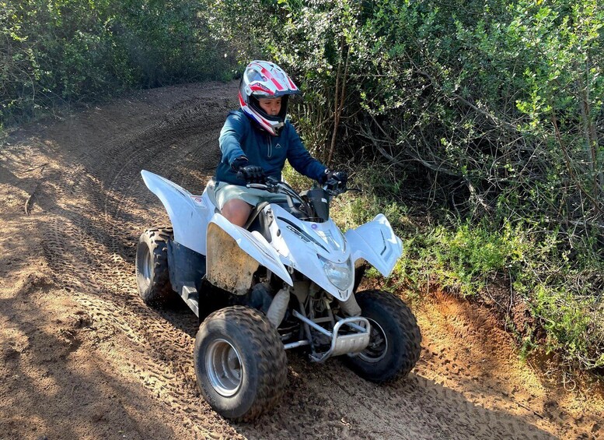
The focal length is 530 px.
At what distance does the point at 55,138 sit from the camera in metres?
8.16

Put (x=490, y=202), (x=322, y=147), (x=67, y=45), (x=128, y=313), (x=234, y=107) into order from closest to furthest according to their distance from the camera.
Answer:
1. (x=128, y=313)
2. (x=490, y=202)
3. (x=322, y=147)
4. (x=67, y=45)
5. (x=234, y=107)

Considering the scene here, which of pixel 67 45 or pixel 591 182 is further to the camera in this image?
pixel 67 45

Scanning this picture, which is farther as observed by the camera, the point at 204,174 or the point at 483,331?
the point at 204,174

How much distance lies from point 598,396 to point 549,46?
2939 millimetres

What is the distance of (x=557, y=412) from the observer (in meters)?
4.48

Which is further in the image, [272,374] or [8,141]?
[8,141]

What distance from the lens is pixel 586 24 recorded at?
414cm

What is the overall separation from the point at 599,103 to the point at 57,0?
344 inches

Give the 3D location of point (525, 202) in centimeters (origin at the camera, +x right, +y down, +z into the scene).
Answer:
(233, -18, 550)

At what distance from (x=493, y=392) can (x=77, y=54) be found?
8.38 m

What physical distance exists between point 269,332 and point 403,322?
1141 mm

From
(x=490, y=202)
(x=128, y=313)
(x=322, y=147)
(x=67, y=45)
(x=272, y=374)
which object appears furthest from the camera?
(x=67, y=45)

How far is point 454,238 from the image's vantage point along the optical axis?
18.4ft

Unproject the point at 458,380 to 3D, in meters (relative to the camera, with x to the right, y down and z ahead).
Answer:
(1.37, 1.41, 4.65)

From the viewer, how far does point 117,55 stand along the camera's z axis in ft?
35.0

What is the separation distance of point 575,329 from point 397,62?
323 cm

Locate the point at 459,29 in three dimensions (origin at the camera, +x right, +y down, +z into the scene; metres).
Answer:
(1.50, -1.80, 5.01)

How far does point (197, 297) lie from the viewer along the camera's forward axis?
13.4 feet

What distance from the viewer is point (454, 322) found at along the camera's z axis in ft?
16.9

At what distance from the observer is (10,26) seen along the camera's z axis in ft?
28.2

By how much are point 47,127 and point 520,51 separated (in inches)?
281

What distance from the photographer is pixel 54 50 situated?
9.07 m
